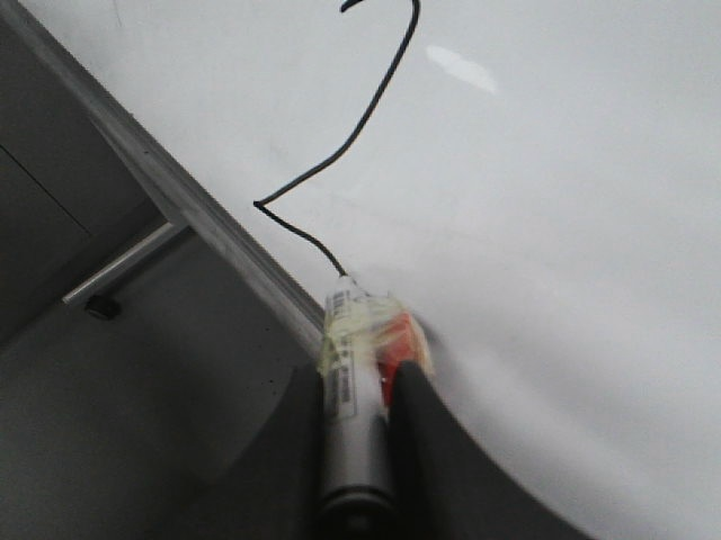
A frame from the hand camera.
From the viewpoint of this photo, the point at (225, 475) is seven centimetres away.
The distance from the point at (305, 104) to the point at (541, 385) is thirteen centimetres.
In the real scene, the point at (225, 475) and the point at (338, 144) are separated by fifteen centimetres, point to point.
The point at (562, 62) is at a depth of fifteen centimetres.
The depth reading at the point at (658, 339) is fourteen centimetres.
